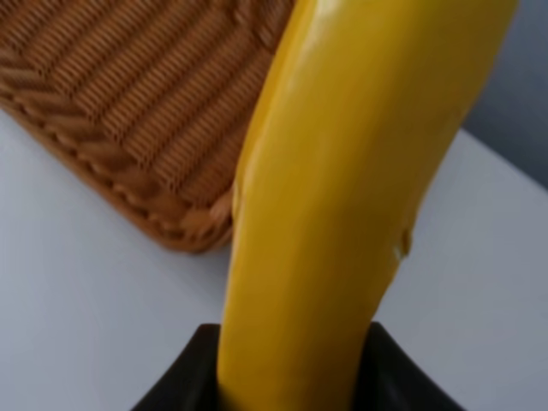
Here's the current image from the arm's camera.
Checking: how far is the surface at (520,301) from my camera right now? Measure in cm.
Close to 39.5 cm.
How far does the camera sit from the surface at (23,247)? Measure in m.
0.359 m or so.
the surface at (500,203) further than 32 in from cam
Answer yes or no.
No
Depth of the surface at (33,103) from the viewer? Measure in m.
It's 0.343 m away.
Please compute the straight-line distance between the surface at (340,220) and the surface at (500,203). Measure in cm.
The distance is about 36.8 cm.
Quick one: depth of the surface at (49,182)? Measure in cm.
Looks like 37.0 cm.
